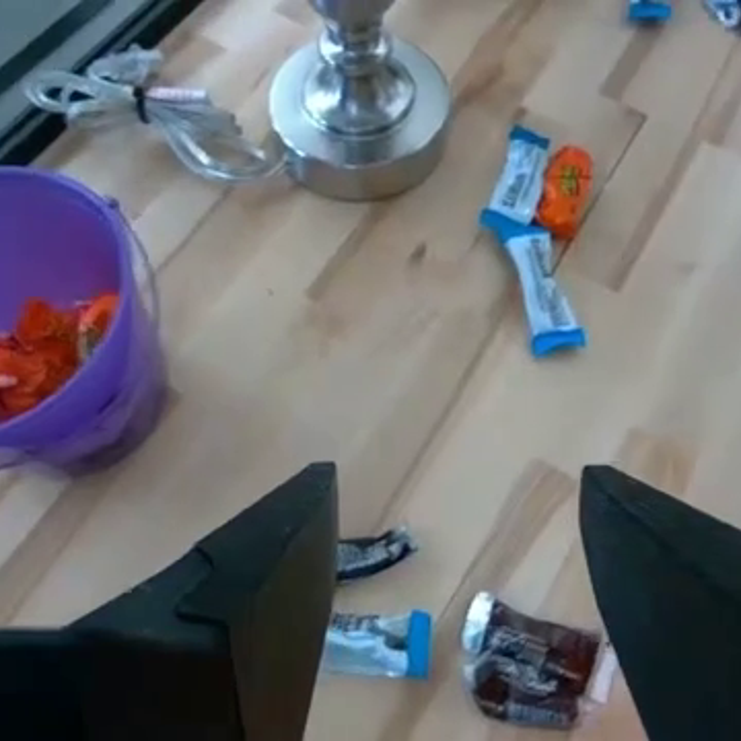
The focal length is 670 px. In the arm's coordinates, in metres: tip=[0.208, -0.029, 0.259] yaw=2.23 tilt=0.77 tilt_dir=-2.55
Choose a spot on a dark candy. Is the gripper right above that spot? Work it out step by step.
Dark candy: pixel (538, 661)
Spot straight below the gripper: (394, 615)
Offset right in the picture ≈ 0.073 m
Offset up in the picture ≈ -0.023 m
Picture right, in the arm's axes = (cos(yaw), sin(yaw)) = (cos(2.23), sin(2.23)) = (-0.612, 0.790)
Picture up, in the arm's axes = (-sin(yaw), cos(yaw)) = (-0.790, -0.612)
Move = offset right · picture right + offset up · picture up = 0.073 · (-0.612, 0.790) + (-0.023) · (-0.790, -0.612) = (-0.027, 0.072) m
Goal = tip + move = (0.208, -0.029) + (-0.027, 0.072) = (0.181, 0.043) m
Length of the move = √((-0.027)² + 0.072²) = 0.077 m
Lined up (within 0.02 m)? 0.077 ≥ 0.02, so no
